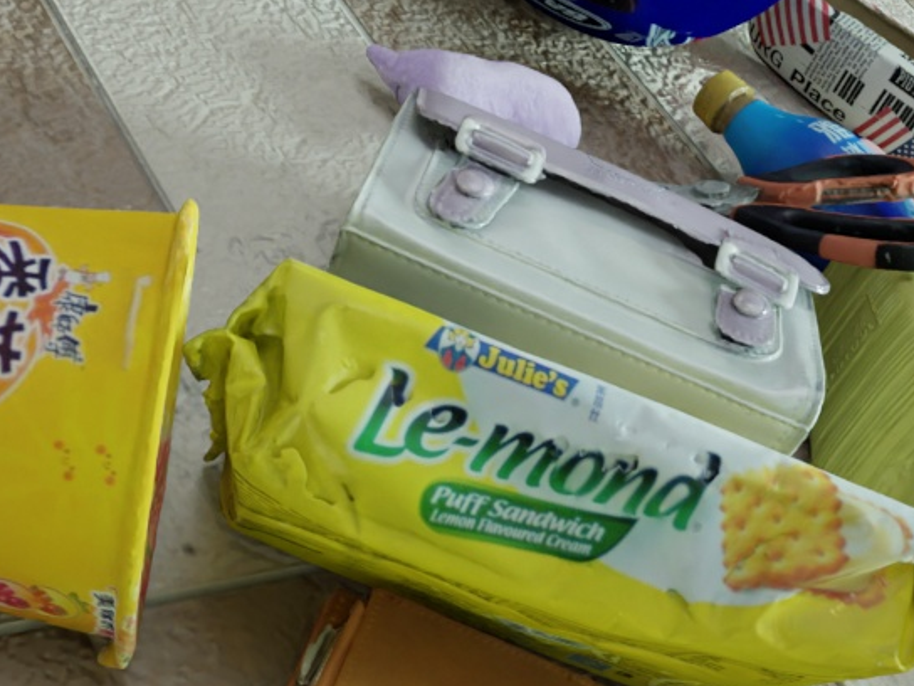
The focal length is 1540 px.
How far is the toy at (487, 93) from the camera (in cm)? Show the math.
Opposite edges: (367, 57), (579, 111)
Actual size ≈ 10.8 cm
Apparent size = √((579 − 367)² + (111 − 57)²) = 219 px
Distance = focal length × actual size ÷ apparent size = 1540 × 10.8 ÷ 219 = 75.9 cm
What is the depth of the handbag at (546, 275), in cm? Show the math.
Opposite edges: (360, 186), (824, 376)
Actual size ≈ 20.9 cm
Apparent size = √((824 − 360)² + (376 − 186)²) = 501 px
Distance = focal length × actual size ÷ apparent size = 1540 × 20.9 ÷ 501 = 64.2 cm
